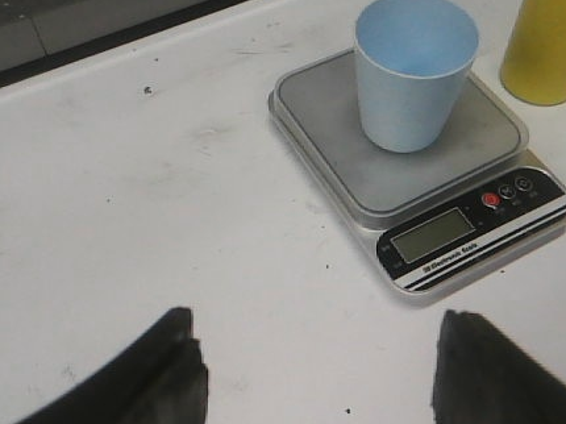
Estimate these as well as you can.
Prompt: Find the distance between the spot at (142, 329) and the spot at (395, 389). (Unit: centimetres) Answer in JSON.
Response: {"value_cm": 15.9}

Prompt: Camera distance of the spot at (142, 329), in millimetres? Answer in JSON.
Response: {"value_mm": 410}

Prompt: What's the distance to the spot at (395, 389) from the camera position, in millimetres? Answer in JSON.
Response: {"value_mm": 381}

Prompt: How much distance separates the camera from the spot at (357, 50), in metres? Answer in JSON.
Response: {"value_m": 0.373}

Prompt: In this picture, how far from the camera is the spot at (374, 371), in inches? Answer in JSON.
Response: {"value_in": 15.2}

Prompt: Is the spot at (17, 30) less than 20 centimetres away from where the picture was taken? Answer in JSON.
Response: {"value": false}

